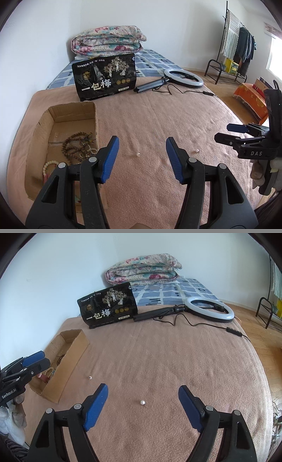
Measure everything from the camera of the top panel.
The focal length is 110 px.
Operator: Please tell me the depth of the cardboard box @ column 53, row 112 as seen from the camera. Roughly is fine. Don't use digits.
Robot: twenty-five centimetres
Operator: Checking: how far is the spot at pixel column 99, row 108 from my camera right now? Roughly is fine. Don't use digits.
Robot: thirty-four centimetres
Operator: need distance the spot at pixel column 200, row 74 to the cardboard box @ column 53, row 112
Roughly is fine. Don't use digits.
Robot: two hundred seventeen centimetres
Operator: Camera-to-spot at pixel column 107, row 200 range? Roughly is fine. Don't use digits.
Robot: fifteen centimetres
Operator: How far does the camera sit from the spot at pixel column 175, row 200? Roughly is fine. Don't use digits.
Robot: sixteen centimetres
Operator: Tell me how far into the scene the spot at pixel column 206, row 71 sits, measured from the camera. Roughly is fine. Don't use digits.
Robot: one hundred sixty-nine centimetres
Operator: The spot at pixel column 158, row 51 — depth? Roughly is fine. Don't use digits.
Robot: one hundred fifty centimetres
